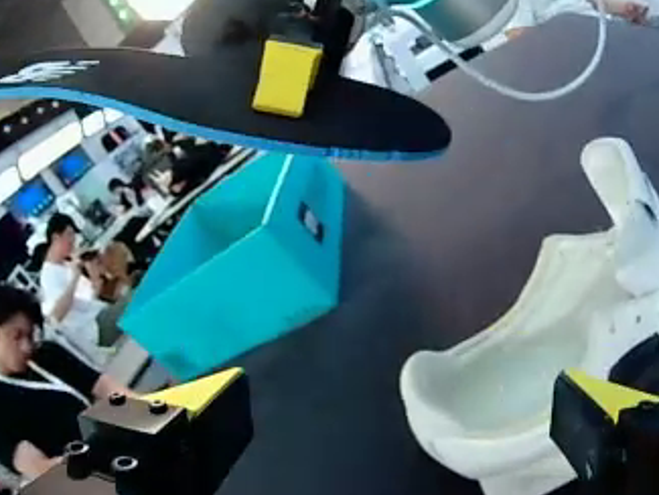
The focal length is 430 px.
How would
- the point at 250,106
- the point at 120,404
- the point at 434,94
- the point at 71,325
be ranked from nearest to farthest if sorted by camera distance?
1. the point at 120,404
2. the point at 250,106
3. the point at 434,94
4. the point at 71,325

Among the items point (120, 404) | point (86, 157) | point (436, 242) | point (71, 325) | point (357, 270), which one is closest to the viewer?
point (120, 404)

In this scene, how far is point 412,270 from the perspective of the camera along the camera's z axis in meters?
0.482

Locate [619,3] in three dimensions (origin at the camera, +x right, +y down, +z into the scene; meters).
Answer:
(0.945, -0.822, 1.021)

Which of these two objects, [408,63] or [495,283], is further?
[408,63]

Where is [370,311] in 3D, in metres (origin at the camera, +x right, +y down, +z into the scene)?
(0.044, 0.072, 0.475)

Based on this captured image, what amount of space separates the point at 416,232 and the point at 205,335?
31.4 cm

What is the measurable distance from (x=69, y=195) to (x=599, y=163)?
696.4cm

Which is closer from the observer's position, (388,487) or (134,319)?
(388,487)

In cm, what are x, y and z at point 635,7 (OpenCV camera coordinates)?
(93.1, -75.3, 92.9)

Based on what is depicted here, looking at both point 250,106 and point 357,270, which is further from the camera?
point 357,270

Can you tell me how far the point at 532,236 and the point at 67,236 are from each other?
109.16 inches

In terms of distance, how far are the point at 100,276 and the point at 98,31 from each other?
5.046m

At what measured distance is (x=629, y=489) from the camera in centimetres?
5.7

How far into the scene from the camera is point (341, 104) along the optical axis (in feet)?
0.621

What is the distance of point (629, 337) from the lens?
0.538 ft

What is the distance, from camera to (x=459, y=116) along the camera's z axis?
71.8 centimetres

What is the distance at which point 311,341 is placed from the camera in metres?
0.504

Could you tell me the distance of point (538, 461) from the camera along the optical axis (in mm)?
203

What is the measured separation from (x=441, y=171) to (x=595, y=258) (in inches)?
16.64

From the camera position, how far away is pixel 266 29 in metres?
0.249

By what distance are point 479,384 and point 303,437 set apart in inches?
9.20

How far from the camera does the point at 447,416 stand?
0.660ft
